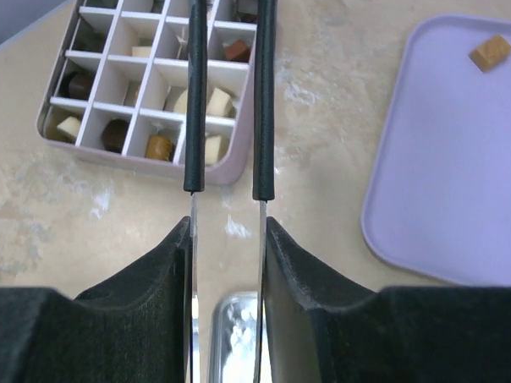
Depth-wise, along the approach, the lilac tray near x=473, y=217 lies in front of the fingers by 8 cm.
Relative to the gripper, the lilac tray near x=473, y=217 is on the right.
